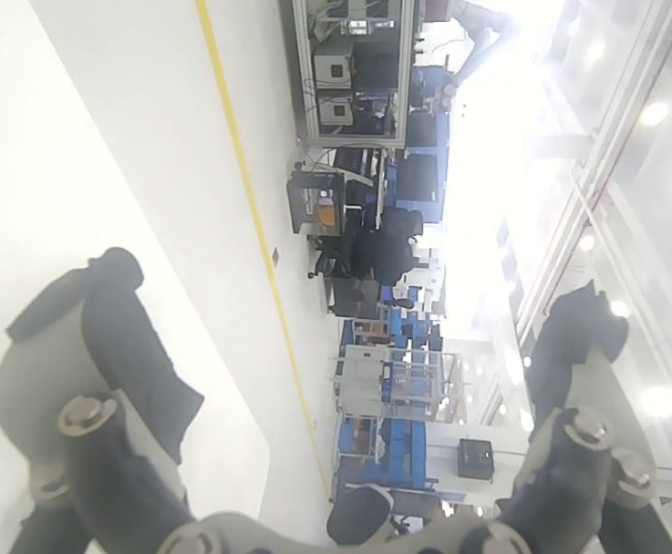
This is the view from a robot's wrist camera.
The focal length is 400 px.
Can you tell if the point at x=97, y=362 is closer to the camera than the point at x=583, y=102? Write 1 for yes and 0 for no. 1
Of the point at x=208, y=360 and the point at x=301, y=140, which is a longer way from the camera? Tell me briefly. The point at x=301, y=140, by depth.
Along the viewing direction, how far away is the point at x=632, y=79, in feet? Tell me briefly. Approximately 16.5 feet.
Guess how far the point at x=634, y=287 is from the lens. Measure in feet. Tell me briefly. Around 16.1 feet.
